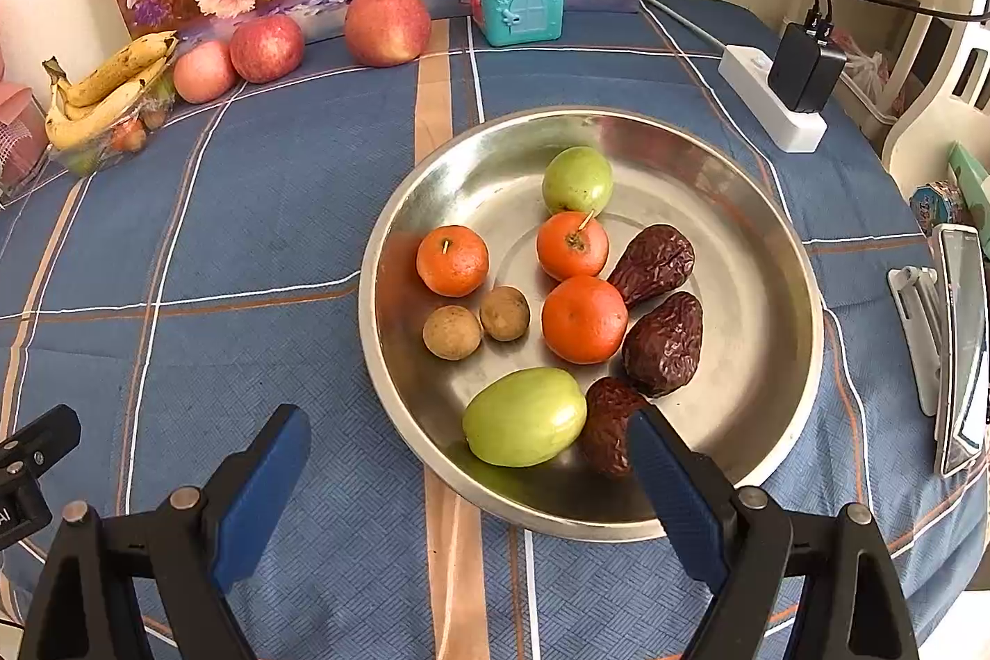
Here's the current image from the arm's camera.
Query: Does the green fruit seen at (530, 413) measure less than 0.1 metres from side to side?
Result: Yes.
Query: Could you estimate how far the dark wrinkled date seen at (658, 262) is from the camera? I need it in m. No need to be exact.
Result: 0.19 metres.
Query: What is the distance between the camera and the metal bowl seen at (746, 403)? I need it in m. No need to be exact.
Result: 0.17 metres.
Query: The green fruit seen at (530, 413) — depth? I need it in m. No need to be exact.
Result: 0.16 metres.
